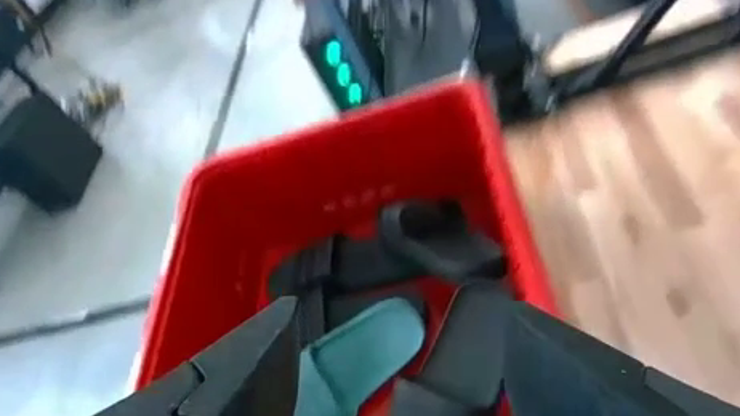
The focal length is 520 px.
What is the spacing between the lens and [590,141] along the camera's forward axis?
0.82m

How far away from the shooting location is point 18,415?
2.25 meters

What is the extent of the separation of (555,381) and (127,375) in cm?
241.6

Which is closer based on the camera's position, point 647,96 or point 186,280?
point 186,280

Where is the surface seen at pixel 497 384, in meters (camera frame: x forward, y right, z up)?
(0.535, 0.133, -0.186)

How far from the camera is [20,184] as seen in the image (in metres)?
3.20

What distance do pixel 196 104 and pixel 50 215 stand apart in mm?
1213

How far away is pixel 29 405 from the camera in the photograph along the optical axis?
2.26 meters

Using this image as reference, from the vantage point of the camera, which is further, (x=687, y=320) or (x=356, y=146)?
(x=356, y=146)

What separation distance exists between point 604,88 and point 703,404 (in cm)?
91.4

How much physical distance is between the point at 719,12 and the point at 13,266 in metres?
3.69

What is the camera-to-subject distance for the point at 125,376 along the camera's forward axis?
2134mm

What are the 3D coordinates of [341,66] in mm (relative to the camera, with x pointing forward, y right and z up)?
(2390, -128, 641)

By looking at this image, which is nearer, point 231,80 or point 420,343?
point 420,343

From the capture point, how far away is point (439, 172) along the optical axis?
763 mm

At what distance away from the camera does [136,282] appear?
253.7 cm

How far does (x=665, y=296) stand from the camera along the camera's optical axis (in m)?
0.61

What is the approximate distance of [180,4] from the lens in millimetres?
5267

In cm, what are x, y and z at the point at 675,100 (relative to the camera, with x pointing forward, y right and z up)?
(80.2, 46.6, 16.4)

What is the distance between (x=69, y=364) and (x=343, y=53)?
1.91m

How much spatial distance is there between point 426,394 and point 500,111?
1.778 ft

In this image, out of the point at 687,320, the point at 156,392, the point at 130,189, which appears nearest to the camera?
the point at 156,392

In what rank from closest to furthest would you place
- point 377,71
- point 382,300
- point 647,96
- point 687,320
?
point 687,320 < point 382,300 < point 647,96 < point 377,71
